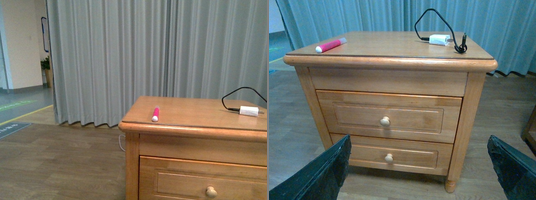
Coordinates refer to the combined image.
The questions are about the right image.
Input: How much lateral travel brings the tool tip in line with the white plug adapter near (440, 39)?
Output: 9.0 centimeters to the right.
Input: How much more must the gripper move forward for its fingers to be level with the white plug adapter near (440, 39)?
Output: 38.9 centimeters.
